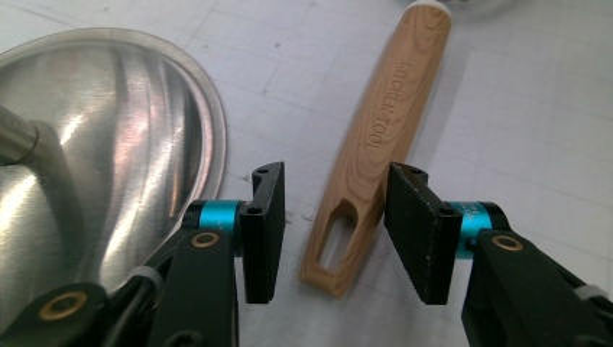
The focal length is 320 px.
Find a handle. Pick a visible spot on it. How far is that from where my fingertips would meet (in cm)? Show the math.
Where the fingertips would meet: at (333, 194), depth ≈ 11.4 cm
Handle: at (379, 136), depth ≈ 11.4 cm
Ahead = object depth - fingertip depth = 11.4 - 11.4 = 0.0 cm
Right of the fingertips ≈ 1.7 cm
Down from the fingertips ≈ -2.1 cm
Straight-line distance = √(ahead² + right² + down²) = √(0.0² + 1.7² + (-2.1)²) = 2.7 cm
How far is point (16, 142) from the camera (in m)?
0.111
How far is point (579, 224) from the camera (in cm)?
11.5
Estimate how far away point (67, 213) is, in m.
0.122
